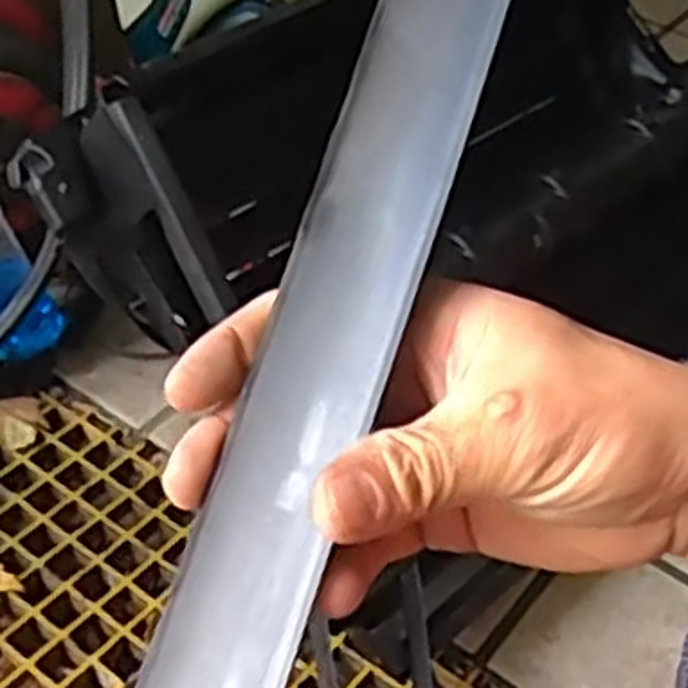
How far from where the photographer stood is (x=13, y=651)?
1011 millimetres

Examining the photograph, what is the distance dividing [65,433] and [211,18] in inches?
19.66

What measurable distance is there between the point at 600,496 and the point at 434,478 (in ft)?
0.156

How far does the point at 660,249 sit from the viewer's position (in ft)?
4.246

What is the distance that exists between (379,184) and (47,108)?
3.207 ft

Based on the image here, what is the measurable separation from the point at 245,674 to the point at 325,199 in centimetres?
14.4

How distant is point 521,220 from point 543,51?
1.077 ft

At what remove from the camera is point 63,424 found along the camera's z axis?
122.9 centimetres

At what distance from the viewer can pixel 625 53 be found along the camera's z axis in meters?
1.367

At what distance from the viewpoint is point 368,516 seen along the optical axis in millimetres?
287

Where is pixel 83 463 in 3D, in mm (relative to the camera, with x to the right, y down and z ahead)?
(-273, 125, 1184)

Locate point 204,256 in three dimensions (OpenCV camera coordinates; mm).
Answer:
(-105, -66, 840)

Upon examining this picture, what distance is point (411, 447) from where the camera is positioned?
29.8 cm

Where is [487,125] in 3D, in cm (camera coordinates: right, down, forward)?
(17.5, -26.7, 134.4)

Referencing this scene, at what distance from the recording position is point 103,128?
0.873 m

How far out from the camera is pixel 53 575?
42.26 inches

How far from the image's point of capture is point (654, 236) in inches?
50.85
